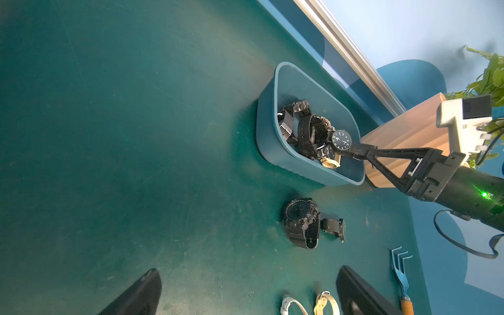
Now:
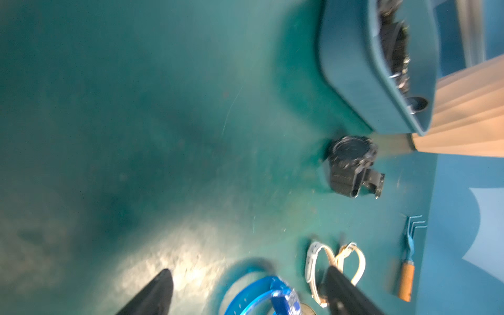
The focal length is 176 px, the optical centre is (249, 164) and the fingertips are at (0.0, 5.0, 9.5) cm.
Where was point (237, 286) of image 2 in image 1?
out of view
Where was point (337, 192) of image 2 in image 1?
[299, 246]
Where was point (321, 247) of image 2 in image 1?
[290, 302]
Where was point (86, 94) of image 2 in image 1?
[88, 226]
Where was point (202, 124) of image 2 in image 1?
[170, 223]
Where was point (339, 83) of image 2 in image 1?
[276, 163]
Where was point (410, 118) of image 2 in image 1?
[340, 176]
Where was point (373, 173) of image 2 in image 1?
[331, 222]
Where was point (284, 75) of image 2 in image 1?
[234, 167]
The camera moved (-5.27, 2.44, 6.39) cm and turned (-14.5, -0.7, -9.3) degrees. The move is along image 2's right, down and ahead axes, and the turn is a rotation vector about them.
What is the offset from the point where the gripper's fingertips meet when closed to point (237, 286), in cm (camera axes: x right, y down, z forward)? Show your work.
Same point in image 1: out of view, so can't triangulate
Depth by eye ~ 16.7 cm
Right of the camera ~ -1.1 cm
Down from the camera ~ 10.8 cm
From the fingertips = (right, down, depth) - fingertips = (-1.1, 10.8, 16.7) - (0.0, 5.0, 9.5) = (-1.1, 5.8, 7.2) cm
Would the fingertips close on that exact spot? no
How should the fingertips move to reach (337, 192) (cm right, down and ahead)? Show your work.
Same point in image 1: (299, 246)
Lens distortion: small
Without the rotation = (299, 246) rotated by (14.5, 0.7, 9.3) degrees = (288, 203)
Parallax in x = 288 - 337 = -49 px
Pixels from centre = 288 - 249 = 39 px
Depth = (focal length * move right - pixels from centre * move ahead) / parallax = (176 * (-5.27) - 39 * 6.39) / (-49) = (-927.52 - 249.21) / (-49) = -1176.73 / (-49) = 24.0 cm
Right of the camera ~ 12.0 cm
Down from the camera ~ 3.6 cm
From the fingertips = (right, down, depth) - fingertips = (12.0, 3.6, 24.0) - (0.0, 5.0, 9.5) = (12.0, -1.4, 14.5) cm
Would the fingertips close on that exact spot? no
